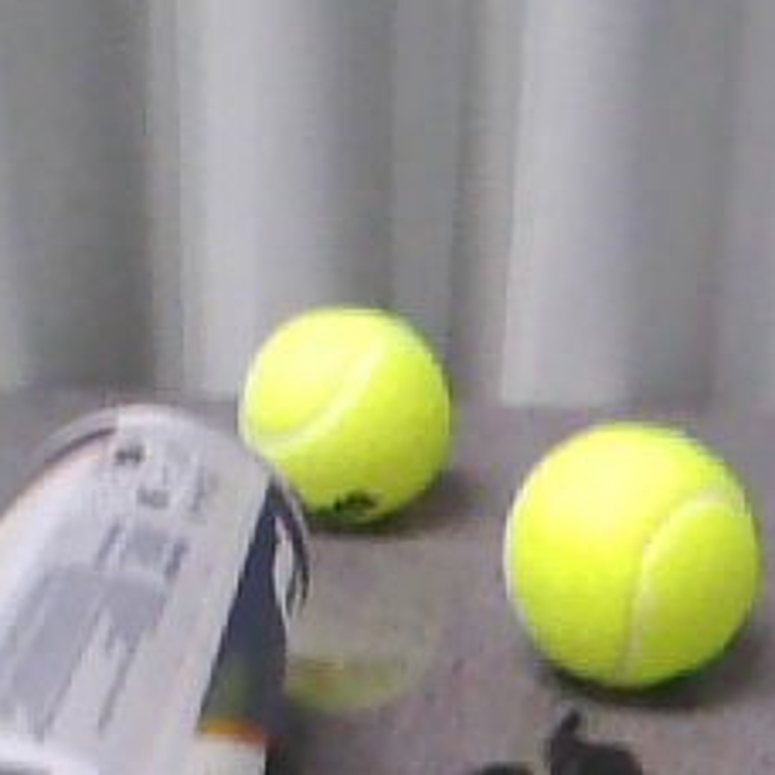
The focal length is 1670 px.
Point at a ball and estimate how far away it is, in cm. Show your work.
Location: (627, 531)
Endpoints: (598, 425), (662, 679)
Size in the image = sqrt((662 - 598)^2 + (679 - 425)^2) = 262 px
Actual size ≈ 6.7 cm
Distance from the camera = focal length * actual size / size in the image = 1670 * 6.7 / 262 = 42.7 cm
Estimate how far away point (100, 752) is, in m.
0.27
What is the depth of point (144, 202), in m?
0.69
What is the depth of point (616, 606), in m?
0.41
